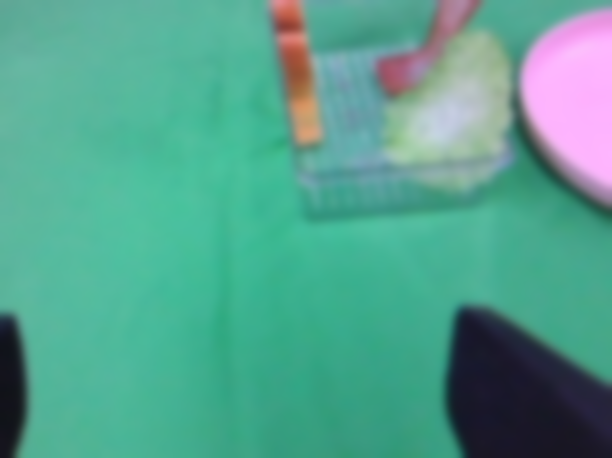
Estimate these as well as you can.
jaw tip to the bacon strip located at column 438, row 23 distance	17.1 in
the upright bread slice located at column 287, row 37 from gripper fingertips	12.7 in
